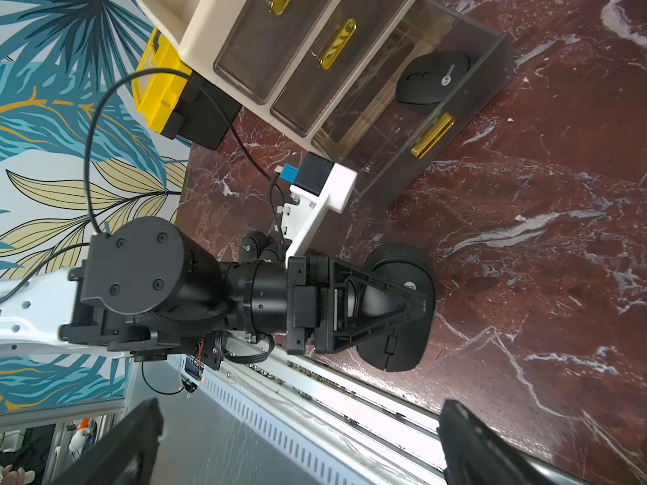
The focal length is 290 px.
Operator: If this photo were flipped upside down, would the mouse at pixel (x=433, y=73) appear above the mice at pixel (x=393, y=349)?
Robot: no
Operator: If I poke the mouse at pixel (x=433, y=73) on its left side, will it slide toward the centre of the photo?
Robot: no
